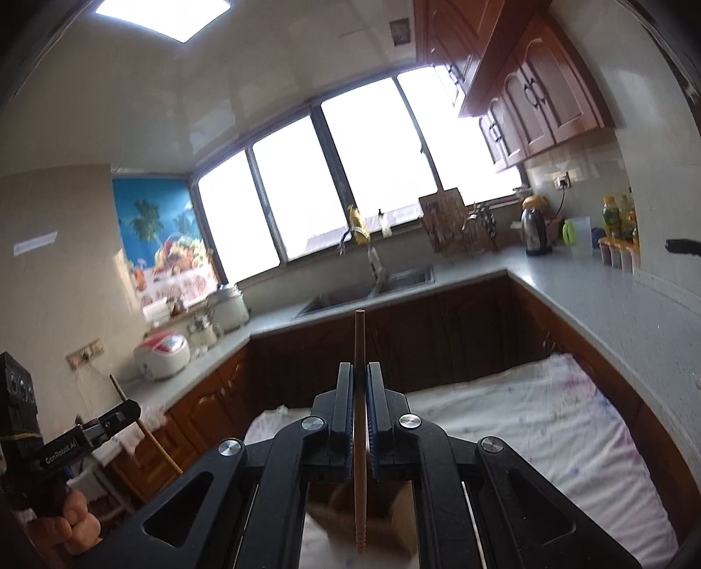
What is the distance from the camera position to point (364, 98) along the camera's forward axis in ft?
5.30

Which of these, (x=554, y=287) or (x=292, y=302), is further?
(x=292, y=302)

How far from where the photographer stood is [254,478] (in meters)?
0.06

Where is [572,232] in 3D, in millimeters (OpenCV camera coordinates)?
(880, -276, 811)

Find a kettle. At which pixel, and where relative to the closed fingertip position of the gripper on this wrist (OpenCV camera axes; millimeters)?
[536,232], offset (843, -353, 899)

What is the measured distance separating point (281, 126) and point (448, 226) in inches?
59.84

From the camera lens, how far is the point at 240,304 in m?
1.81

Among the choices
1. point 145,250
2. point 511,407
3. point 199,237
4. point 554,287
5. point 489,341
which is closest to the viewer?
point 511,407

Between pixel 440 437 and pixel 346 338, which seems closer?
pixel 440 437

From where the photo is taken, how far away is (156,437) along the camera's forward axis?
2.455ft

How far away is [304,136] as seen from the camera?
180.1cm

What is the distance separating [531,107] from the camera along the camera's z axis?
0.68m

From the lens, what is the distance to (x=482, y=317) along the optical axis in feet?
3.90

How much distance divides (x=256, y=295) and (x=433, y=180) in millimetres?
1653

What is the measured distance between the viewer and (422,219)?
1.50 m

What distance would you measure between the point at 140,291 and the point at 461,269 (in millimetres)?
2031

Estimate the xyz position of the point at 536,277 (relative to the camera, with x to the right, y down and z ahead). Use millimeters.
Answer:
(676, -84, 851)

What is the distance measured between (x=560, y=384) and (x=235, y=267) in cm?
242.7
